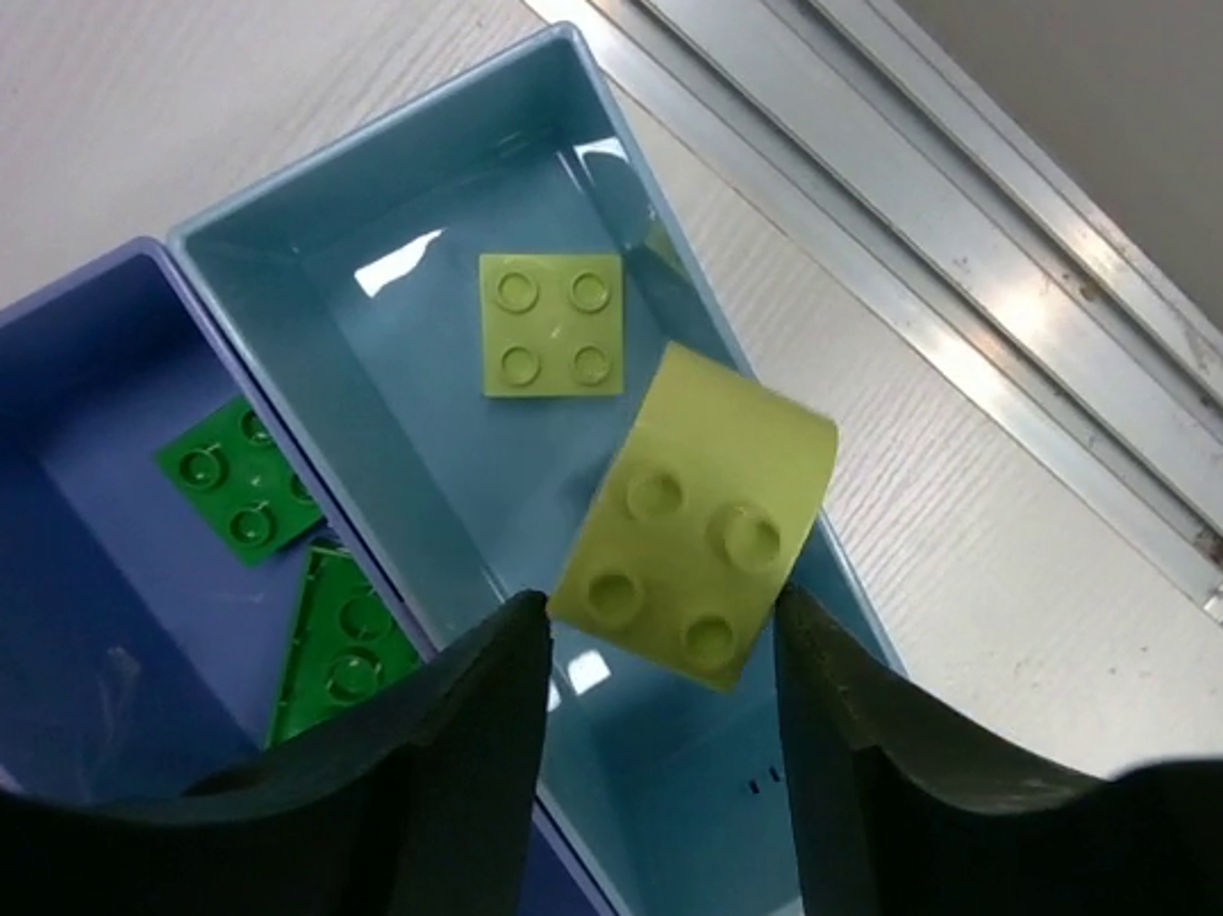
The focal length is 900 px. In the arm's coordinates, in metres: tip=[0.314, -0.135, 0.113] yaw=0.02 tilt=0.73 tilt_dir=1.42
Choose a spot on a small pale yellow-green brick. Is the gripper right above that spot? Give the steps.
Small pale yellow-green brick: pixel (701, 517)
Where the gripper would land: (661, 606)
Error right in the image ≈ 0.004 m
Error up in the image ≈ 0.018 m
Image right, in the arm's axes = (cos(yaw), sin(yaw)) = (cos(0.02), sin(0.02)) = (1.000, 0.020)
Image up, in the arm's axes = (-sin(yaw), cos(yaw)) = (-0.020, 1.000)
Move = error right × image right + error up × image up = 0.004 × (1.000, 0.020) + 0.018 × (-0.020, 1.000) = (0.004, 0.018) m
Target = tip + move = (0.314, -0.135) + (0.004, 0.018) = (0.318, -0.117) m
Length of the move = √(0.004² + 0.018²) = 0.018 m
Lined up (within 0.02 m)? 0.018 < 0.02, so yes
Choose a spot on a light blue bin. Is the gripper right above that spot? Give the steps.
Light blue bin: pixel (333, 273)
Where the gripper would land: (661, 606)
Error right in the image ≈ -0.066 m
Error up in the image ≈ 0.060 m
Image right, in the arm's axes = (cos(yaw), sin(yaw)) = (cos(0.02), sin(0.02)) = (1.000, 0.020)
Image up, in the arm's axes = (-sin(yaw), cos(yaw)) = (-0.020, 1.000)
Move = error right × image right + error up × image up = -0.066 × (1.000, 0.020) + 0.060 × (-0.020, 1.000) = (-0.067, 0.059) m
Target = tip + move = (0.314, -0.135) + (-0.067, 0.059) = (0.247, -0.076) m
Length of the move = √((-0.067)² + 0.059²) = 0.089 m
Lined up (within 0.02 m)? 0.089 ≥ 0.02, so no
